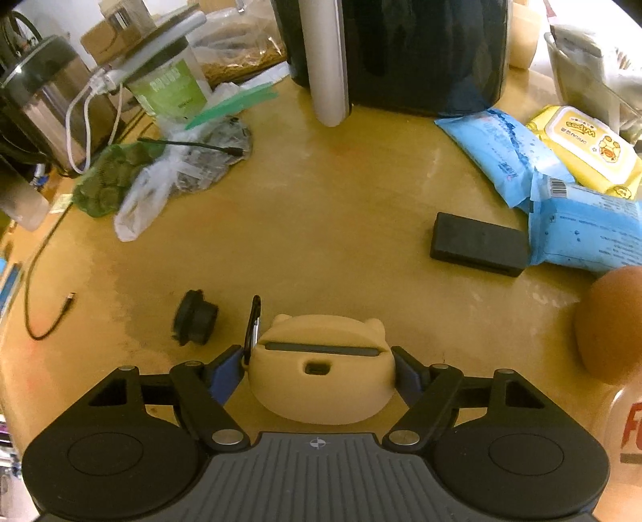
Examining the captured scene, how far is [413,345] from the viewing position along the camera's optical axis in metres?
0.176

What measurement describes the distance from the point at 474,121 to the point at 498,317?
18.9 cm

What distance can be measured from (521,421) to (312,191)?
0.224 metres

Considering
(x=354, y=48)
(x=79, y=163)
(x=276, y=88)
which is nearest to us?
(x=354, y=48)

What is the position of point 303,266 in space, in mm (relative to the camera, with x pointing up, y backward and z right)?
(9, -214, -10)

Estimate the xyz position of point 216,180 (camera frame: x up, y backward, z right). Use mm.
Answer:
(97, -273, -99)

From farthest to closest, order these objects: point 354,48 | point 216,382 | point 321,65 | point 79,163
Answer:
1. point 79,163
2. point 354,48
3. point 321,65
4. point 216,382

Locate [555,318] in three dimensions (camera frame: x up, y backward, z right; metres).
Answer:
(-0.027, -0.159, 0.165)

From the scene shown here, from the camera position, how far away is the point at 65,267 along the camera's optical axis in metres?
0.284

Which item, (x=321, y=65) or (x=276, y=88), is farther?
(x=276, y=88)

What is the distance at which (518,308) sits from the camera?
0.169 meters

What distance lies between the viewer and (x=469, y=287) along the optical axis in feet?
0.601

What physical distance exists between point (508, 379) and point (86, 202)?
429mm

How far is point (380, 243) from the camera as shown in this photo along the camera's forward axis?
0.691ft

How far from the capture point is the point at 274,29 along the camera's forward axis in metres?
0.340

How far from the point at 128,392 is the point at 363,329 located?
0.293ft

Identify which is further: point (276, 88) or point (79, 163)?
point (79, 163)

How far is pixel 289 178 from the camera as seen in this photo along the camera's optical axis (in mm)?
255

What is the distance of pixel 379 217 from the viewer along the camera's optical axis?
220mm

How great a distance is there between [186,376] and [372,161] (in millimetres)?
228

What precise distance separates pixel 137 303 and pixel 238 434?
0.225 m

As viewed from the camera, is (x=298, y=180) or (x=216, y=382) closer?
(x=216, y=382)

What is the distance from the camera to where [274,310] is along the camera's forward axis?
0.204 meters
